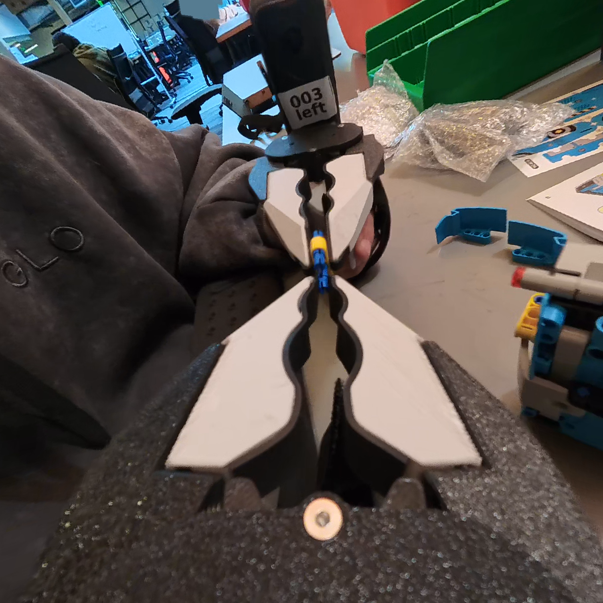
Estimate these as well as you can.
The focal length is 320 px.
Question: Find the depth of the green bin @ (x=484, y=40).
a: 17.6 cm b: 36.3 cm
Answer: b: 36.3 cm

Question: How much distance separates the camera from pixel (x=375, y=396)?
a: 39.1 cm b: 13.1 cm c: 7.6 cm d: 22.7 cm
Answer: c: 7.6 cm

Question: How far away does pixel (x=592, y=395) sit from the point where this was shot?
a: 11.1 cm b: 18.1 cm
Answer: a: 11.1 cm

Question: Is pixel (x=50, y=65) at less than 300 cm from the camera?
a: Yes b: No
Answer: a: Yes

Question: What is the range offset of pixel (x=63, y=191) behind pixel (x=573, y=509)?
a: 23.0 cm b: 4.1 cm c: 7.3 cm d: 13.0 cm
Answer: a: 23.0 cm

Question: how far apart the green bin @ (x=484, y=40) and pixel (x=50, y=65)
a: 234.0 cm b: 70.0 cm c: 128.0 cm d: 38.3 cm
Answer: c: 128.0 cm

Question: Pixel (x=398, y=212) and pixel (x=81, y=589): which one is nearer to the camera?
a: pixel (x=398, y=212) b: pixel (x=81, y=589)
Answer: b: pixel (x=81, y=589)

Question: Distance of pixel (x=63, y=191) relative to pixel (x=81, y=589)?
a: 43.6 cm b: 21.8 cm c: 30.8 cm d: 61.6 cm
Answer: c: 30.8 cm

